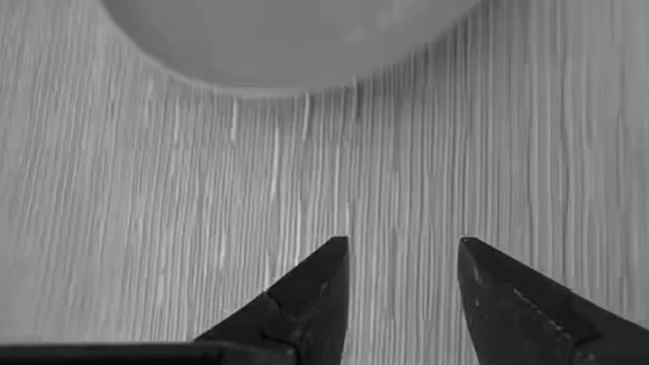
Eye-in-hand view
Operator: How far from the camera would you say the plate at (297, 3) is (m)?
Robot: 0.178 m
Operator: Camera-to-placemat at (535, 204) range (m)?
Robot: 0.143 m
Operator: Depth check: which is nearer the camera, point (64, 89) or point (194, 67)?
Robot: point (194, 67)
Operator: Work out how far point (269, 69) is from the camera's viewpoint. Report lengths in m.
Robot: 0.176 m
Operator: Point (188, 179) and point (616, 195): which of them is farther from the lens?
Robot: point (188, 179)
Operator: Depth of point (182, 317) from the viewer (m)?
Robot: 0.173 m
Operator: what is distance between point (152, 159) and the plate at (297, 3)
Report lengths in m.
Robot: 0.088 m
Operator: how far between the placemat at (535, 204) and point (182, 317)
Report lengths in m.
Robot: 0.138 m
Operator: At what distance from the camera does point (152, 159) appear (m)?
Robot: 0.186 m
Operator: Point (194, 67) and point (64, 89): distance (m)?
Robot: 0.074 m
